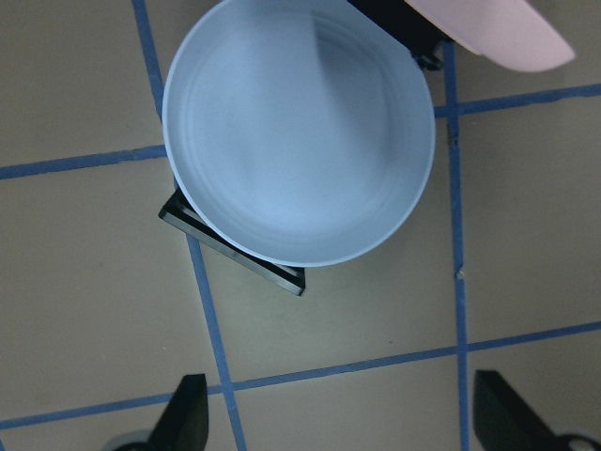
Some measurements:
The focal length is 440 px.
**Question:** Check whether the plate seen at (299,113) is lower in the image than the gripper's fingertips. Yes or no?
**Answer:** no

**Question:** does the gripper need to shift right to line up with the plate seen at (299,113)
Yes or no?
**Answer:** no

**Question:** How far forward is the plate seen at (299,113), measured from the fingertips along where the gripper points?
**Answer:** 0.205 metres

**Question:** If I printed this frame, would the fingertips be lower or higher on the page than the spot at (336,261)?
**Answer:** lower

